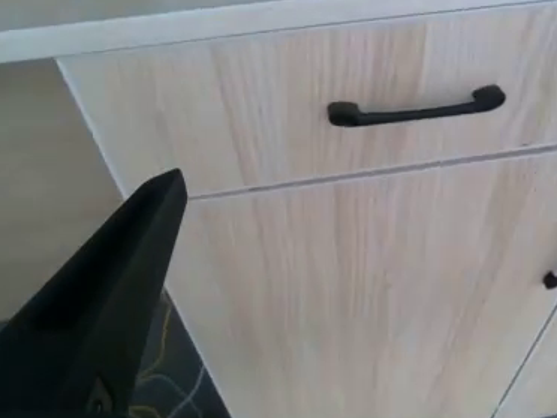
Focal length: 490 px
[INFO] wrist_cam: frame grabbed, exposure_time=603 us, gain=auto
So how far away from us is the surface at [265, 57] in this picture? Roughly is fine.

Around 308 millimetres.

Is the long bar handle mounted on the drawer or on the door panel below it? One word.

Drawer

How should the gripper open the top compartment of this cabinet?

Hook or grasp the bar pull near its middle and pull straight out, slowly.

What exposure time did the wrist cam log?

603 us

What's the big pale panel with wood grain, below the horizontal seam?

It's the front of a cabinet door.

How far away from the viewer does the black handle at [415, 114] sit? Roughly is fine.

Roughly 348 millimetres.

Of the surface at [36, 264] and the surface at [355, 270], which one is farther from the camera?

The more distant is the surface at [36, 264].

